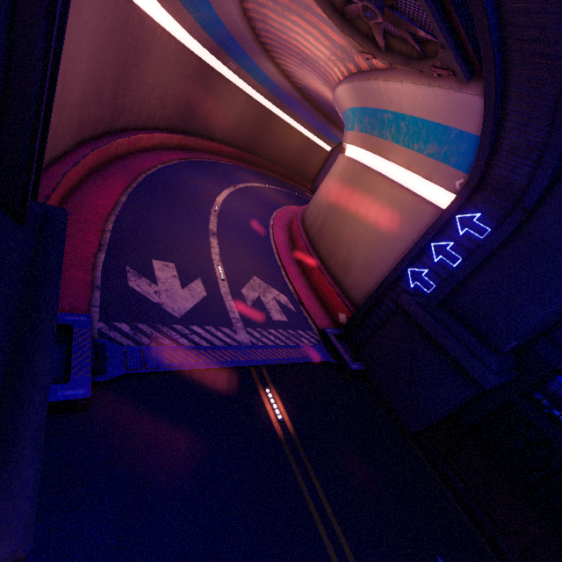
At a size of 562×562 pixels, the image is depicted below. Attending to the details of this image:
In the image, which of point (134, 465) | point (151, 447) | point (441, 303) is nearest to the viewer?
point (134, 465)

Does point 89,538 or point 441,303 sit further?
point 441,303

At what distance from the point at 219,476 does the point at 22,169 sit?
22.7 feet

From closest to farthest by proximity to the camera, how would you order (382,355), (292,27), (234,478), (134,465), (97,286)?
(134,465), (234,478), (97,286), (382,355), (292,27)

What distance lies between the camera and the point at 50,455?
5324 millimetres

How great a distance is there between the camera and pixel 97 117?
14.1 metres

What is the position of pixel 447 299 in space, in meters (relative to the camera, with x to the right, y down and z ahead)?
(6.81, 0.77, 11.51)

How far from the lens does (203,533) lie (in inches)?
221

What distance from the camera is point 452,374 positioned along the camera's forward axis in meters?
10.6

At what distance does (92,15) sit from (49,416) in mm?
12660

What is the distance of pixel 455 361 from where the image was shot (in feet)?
34.8

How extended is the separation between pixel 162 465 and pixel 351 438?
6344 millimetres

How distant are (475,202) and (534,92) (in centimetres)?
412

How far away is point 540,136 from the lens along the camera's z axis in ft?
27.5

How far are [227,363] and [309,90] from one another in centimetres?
3669

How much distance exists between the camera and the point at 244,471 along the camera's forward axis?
6973 millimetres

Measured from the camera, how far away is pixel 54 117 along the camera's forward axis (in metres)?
9.45

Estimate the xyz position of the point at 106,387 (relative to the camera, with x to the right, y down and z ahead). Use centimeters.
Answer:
(-422, 258, 680)

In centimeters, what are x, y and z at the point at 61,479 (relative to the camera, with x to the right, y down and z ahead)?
(-403, 363, 514)

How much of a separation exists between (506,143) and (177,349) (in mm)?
12733

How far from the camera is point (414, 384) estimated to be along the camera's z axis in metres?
11.6

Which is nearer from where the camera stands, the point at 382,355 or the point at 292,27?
the point at 382,355

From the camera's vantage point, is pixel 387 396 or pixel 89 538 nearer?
pixel 89 538
